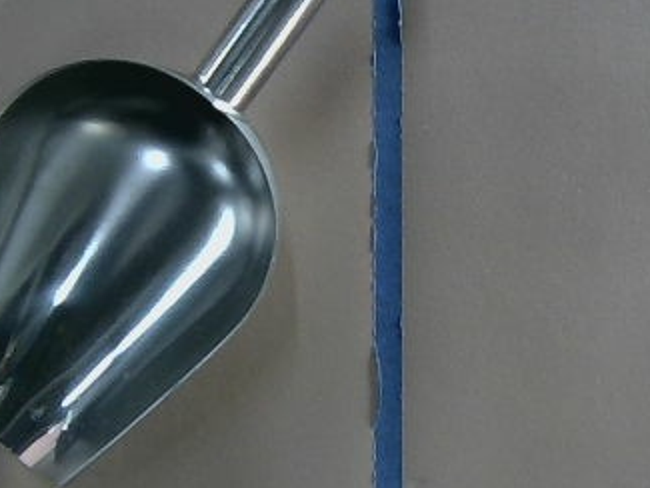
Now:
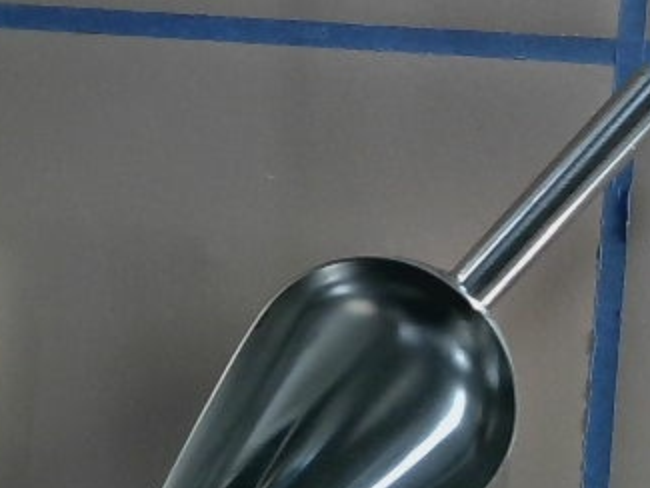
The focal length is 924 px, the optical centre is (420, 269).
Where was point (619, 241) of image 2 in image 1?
[392, 43]
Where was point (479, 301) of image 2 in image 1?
[225, 102]
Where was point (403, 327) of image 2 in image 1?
[152, 144]
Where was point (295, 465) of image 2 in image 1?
[51, 309]
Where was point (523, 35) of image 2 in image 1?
out of view
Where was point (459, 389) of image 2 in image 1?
[223, 206]
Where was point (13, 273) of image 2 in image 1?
out of view
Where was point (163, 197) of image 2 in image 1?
out of view
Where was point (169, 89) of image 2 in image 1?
out of view
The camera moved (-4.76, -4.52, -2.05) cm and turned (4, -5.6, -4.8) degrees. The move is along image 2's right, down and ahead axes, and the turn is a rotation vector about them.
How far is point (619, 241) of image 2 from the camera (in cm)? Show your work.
In image 1: (392, 43)
Lens distortion: small
With the camera's turn undone = (392, 43) rotated by (-4, 5.6, 4.8) degrees = (498, 112)
Parallax in y = 112 - 241 = -129 px
Pixels from centre = 112 - 269 = -157 px
Depth = (focal length · move down - pixels from centre · move ahead) / parallax = (924 · (-4.52) - (-157) · (-2.05)) / (-129) = (-4176.48 - 321.85) / (-129) = -4498.33 / (-129) = 34.9 cm
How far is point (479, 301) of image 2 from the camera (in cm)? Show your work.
In image 1: (225, 102)
Lens distortion: small
With the camera's turn undone = (225, 102) rotated by (-4, 5.6, 4.8) degrees = (331, 158)
Parallax in x = 331 - 479 = -148 px
Pixels from centre = 331 - 420 = -89 px
Depth = (focal length · move right - pixels from centre · move ahead) / parallax = (924 · (-4.76) - (-89) · (-2.05)) / (-148) = (-4398.24 - 182.45) / (-148) = -4580.69 / (-148) = 31.0 cm
